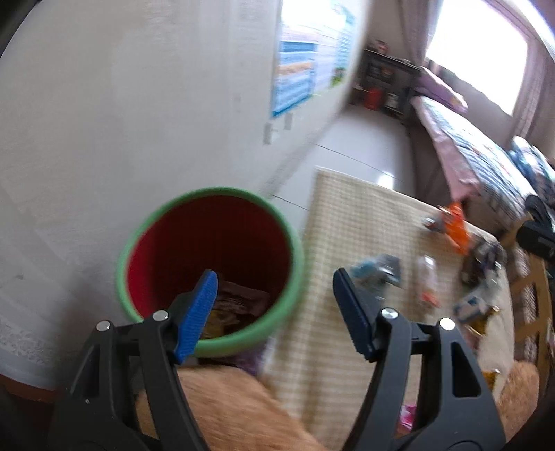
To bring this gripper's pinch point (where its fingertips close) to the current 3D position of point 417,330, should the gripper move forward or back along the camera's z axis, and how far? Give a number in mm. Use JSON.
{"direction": "back", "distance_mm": 72}

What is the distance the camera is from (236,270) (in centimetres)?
43.5

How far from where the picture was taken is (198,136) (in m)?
0.421

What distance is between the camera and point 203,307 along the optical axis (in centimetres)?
9.4

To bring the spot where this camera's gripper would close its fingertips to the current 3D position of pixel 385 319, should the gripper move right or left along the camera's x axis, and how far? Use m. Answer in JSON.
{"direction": "right", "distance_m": 0.040}

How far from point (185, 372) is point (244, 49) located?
59.3 cm

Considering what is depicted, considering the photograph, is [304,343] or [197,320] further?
[304,343]

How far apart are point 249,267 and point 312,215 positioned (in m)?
0.167

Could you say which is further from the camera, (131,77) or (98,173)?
(98,173)

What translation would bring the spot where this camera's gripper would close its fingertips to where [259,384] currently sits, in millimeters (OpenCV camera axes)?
(-15, 124, 28)

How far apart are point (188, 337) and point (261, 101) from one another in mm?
646

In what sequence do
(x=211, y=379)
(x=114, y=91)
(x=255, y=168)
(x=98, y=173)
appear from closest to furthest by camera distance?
(x=211, y=379) < (x=114, y=91) < (x=98, y=173) < (x=255, y=168)

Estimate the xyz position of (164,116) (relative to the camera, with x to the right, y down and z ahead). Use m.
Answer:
(-0.198, -0.181, 0.310)

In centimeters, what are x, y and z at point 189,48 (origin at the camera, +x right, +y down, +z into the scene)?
(-15.3, -30.2, 26.7)

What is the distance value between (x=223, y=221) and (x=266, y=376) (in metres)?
0.251

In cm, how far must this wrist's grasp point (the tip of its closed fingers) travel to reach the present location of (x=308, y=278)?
14.4

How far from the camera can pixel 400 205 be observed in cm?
38.1

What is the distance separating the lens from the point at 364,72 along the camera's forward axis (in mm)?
1911

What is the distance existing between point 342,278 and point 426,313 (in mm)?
263

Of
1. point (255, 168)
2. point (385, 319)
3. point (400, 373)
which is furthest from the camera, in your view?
point (255, 168)

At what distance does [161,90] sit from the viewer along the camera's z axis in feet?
0.898

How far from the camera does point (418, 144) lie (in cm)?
126.6

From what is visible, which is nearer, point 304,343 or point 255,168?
point 304,343

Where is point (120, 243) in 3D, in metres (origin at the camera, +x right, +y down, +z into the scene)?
(-0.298, 0.048, 0.330)

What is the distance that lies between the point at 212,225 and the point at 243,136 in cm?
33.8

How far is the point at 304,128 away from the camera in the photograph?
1.042m

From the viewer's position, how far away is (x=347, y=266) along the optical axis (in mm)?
283
